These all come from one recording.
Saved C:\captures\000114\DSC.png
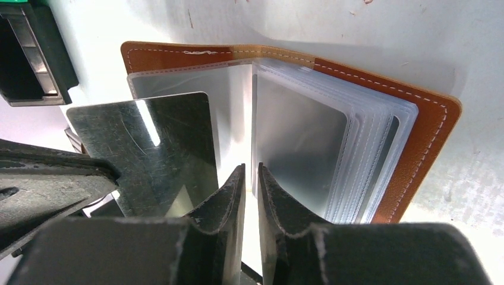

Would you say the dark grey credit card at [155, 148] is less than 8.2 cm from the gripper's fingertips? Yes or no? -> Yes
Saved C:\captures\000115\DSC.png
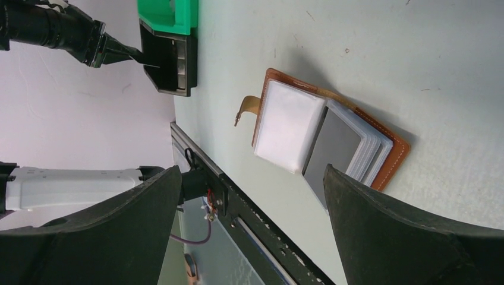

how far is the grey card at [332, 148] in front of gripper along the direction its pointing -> 5.9 cm
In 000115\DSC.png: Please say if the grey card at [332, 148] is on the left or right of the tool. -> Right
